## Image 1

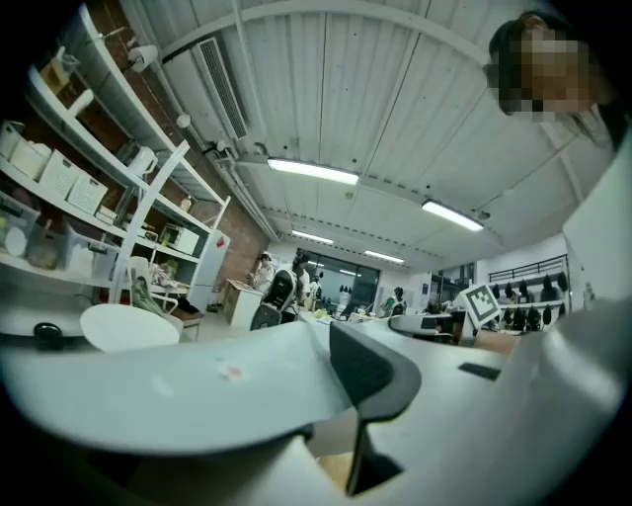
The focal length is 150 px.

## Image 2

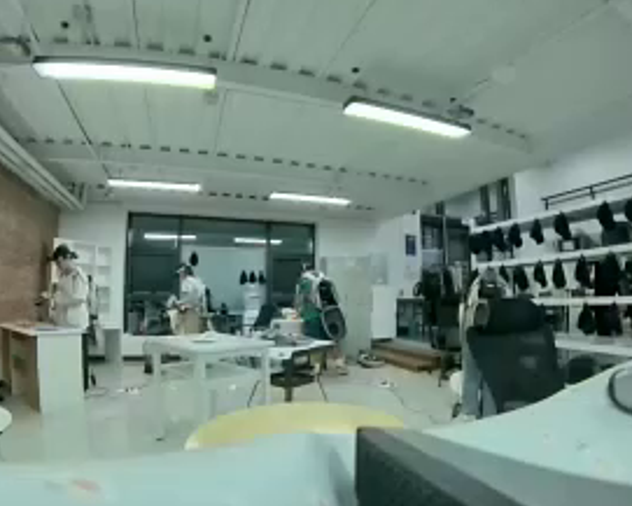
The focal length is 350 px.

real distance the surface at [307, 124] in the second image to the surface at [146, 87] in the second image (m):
1.62
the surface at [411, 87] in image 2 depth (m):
2.83
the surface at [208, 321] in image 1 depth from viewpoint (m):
2.13
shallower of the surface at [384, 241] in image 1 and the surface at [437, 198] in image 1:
surface at [437, 198] in image 1
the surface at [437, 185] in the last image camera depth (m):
5.25
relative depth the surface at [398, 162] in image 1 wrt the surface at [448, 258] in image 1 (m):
-1.95
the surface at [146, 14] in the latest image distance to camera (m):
1.95
